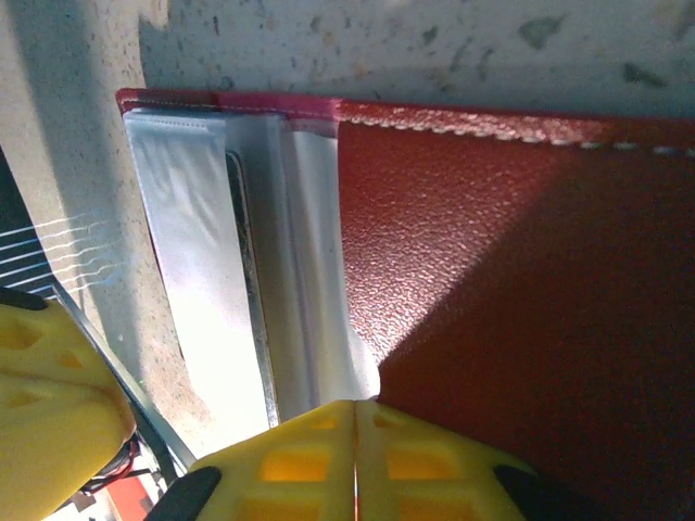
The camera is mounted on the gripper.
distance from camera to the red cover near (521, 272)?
~2.3 inches
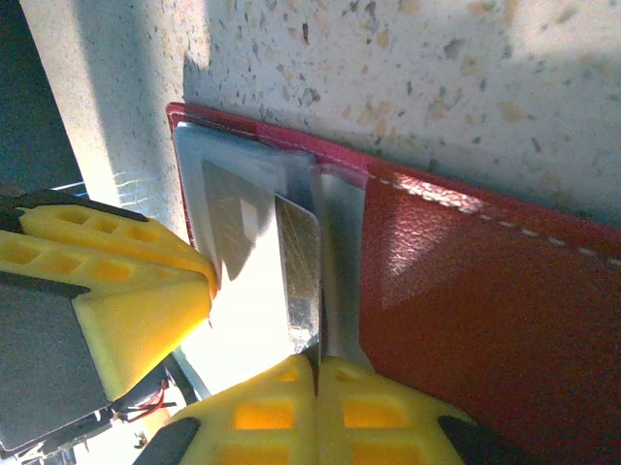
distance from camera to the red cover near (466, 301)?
~2.2 inches
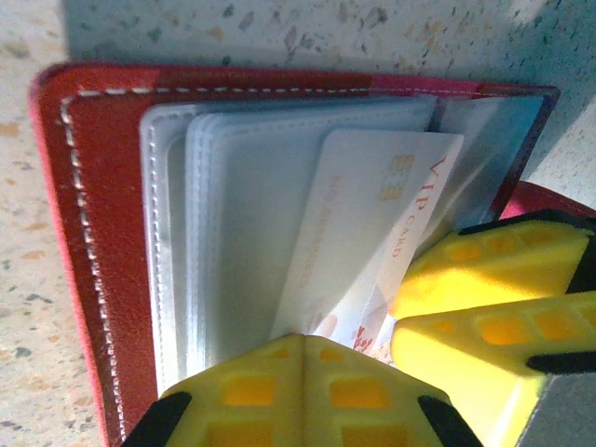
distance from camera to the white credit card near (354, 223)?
~3.3 inches
